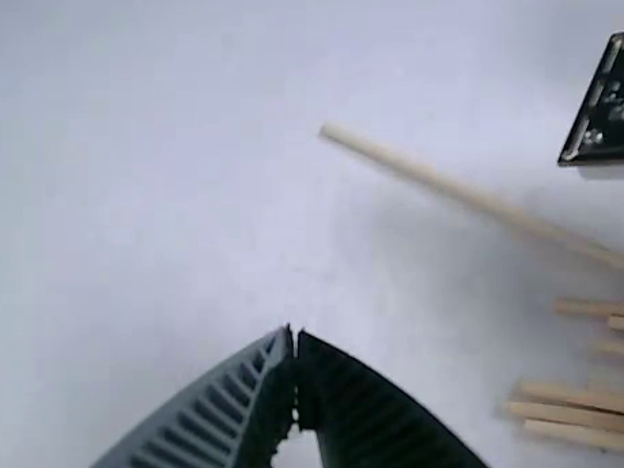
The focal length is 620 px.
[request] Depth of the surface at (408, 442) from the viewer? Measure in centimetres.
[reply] It's about 10.0 centimetres away.
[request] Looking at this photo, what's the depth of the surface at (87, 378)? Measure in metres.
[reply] 0.223 metres from the camera.
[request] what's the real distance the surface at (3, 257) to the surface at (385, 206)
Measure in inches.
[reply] About 6.2 inches, straight-line.
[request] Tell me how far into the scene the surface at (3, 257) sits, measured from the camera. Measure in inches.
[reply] Looks like 10.1 inches.
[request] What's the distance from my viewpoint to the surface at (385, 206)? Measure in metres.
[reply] The depth is 0.239 metres.
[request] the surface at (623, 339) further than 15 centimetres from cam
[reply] yes
